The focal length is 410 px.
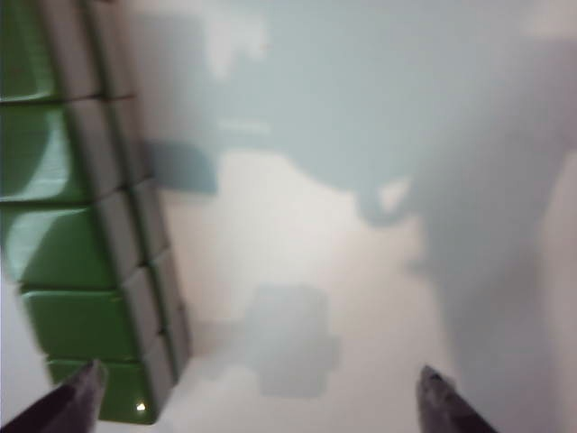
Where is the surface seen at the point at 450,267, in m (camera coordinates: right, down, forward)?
(0.064, 0.021, 0.170)

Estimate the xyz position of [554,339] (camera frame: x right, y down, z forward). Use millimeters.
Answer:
(110, 52, 175)

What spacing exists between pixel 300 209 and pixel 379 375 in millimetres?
92

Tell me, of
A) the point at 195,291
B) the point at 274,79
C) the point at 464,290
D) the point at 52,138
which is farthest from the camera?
the point at 195,291

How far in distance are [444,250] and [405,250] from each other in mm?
16

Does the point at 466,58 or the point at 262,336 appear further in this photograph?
the point at 262,336

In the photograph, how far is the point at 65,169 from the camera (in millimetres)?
131

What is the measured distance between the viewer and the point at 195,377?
0.218m

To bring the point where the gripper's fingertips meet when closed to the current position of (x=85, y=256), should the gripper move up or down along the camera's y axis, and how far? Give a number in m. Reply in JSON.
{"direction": "up", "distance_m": 0.024}

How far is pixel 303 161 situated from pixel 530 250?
0.096 m

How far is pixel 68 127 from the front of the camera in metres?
0.126

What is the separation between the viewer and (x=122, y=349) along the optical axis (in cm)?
15.8

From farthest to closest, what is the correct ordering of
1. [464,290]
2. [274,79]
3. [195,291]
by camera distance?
[195,291], [464,290], [274,79]

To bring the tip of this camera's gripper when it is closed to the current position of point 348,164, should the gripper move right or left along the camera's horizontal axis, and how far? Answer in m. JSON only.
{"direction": "right", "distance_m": 0.030}

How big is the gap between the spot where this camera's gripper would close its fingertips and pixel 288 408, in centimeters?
13.5

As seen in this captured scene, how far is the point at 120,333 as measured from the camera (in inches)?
6.10

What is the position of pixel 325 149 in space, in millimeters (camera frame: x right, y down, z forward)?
(12, -27, 160)

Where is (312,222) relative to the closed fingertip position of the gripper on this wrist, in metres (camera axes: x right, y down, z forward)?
(0.016, -0.036, 0.078)

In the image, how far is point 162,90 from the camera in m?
0.161

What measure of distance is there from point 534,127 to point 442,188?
3.7cm

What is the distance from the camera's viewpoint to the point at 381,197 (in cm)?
16.4

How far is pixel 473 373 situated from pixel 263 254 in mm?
110

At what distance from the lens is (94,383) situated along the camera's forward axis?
0.095 metres

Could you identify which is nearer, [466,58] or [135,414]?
[466,58]

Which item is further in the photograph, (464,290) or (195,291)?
(195,291)

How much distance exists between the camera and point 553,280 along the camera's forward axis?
16.5 centimetres

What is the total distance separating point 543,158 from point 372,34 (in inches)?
2.97
